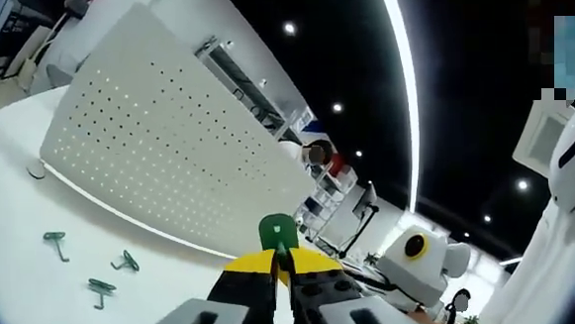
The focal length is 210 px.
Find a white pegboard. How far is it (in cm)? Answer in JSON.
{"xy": [164, 147], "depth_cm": 37.6}
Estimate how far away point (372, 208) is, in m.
2.07
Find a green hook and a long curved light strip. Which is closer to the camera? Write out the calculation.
Green hook: pixel (277, 231), depth ≈ 12.4 cm
Long curved light strip: pixel (399, 38), depth ≈ 134.7 cm
Depths: 12.4 < 134.7
Closer to the camera: green hook
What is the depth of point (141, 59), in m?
0.29
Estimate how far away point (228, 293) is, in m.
0.07
